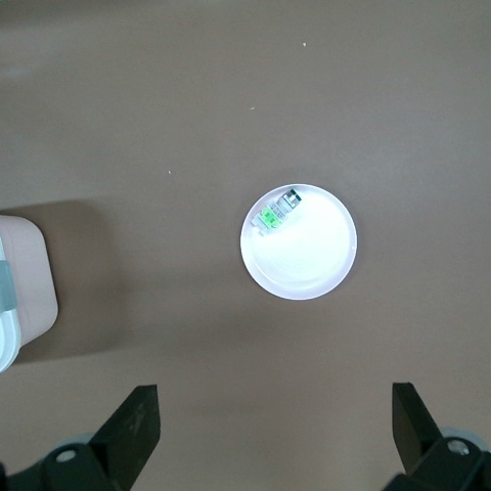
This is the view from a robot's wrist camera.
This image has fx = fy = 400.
The width across the plate at pixel (301, 261) works out to 0.185 meters.
The plate at pixel (301, 261) sits 0.644 meters from the camera.
